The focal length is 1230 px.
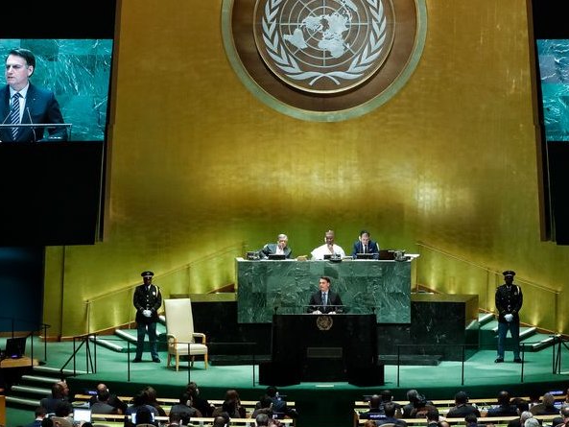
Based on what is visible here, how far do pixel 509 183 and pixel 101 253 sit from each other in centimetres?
694

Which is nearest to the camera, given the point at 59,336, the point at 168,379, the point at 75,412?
the point at 75,412

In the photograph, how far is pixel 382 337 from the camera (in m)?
18.7

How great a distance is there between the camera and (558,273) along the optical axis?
20.2 metres

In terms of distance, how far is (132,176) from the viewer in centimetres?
2091

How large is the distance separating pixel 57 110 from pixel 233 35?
3.72m

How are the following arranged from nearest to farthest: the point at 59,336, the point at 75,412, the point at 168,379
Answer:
the point at 75,412 < the point at 168,379 < the point at 59,336

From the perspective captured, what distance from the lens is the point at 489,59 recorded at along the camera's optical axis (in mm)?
20631

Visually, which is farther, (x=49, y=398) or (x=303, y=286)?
(x=303, y=286)

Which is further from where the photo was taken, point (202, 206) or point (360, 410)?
point (202, 206)

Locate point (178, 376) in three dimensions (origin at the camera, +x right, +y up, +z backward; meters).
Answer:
(-1.48, -2.29, -17.28)

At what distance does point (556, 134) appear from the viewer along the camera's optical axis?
1810 cm

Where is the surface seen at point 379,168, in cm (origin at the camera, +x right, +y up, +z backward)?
(164, 78, -2117)

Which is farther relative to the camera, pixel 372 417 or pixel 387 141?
pixel 387 141

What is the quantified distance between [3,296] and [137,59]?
462 cm

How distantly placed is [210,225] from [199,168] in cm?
99

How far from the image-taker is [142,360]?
18.7 m

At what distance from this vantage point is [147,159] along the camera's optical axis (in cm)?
2093

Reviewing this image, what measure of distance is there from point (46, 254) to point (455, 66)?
24.7 ft

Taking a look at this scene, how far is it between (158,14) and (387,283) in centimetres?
617

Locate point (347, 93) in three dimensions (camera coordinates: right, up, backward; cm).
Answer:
(109, 206, -2115)

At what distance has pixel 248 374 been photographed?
17.7 meters

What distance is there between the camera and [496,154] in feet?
67.8
